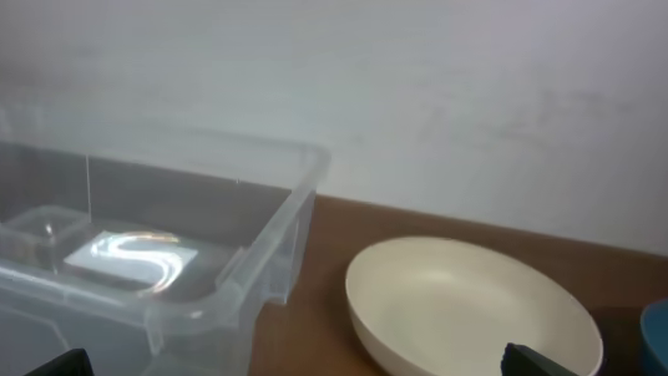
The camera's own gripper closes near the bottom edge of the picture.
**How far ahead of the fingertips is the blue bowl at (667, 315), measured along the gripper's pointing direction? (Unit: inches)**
8.6 inches

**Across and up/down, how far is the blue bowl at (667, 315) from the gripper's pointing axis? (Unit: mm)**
Right 332 millimetres, then down 150 millimetres

